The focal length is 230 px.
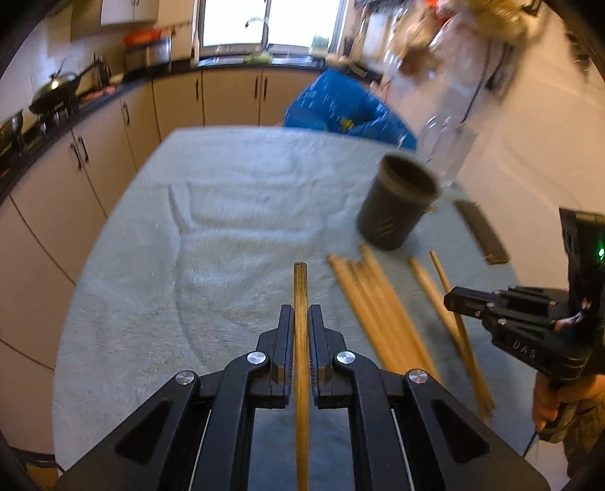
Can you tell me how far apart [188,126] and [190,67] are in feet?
1.365

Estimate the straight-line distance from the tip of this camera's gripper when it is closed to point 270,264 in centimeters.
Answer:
12.5

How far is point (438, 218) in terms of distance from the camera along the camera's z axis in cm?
35.9

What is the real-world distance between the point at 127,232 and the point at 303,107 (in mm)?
620

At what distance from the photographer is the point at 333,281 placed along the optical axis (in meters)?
0.249

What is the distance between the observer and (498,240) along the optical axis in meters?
0.345

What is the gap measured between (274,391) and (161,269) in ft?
0.703

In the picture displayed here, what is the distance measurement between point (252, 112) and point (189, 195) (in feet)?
4.022

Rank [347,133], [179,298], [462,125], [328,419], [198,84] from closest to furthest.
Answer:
[328,419] → [179,298] → [462,125] → [347,133] → [198,84]

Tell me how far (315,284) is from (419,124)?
92.6cm

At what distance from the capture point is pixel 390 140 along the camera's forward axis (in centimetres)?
56.9

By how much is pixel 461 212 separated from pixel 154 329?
20.79 inches

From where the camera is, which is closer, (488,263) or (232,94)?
(488,263)

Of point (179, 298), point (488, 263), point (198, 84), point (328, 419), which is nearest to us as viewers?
point (328, 419)

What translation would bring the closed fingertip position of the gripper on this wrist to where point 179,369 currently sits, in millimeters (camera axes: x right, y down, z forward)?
(-107, 69, 33)

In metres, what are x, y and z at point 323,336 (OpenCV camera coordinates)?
(0.009, 0.036, 0.093)

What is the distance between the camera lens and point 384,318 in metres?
0.223

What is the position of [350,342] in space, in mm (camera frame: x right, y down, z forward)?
(47, 87, 207)

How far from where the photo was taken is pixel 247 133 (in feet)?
1.457

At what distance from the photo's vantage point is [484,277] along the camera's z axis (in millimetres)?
289

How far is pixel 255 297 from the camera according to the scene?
22.3 cm

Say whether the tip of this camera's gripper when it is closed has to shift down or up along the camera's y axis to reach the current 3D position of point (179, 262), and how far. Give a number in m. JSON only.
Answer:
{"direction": "up", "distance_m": 0.022}

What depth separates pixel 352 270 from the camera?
25.9 cm

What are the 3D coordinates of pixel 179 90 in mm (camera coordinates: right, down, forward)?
(-755, -994, 1033)

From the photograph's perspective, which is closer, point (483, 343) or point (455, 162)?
point (483, 343)

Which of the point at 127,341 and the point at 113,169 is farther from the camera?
the point at 113,169

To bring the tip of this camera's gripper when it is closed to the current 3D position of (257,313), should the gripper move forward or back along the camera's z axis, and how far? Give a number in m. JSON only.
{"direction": "forward", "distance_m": 0.082}
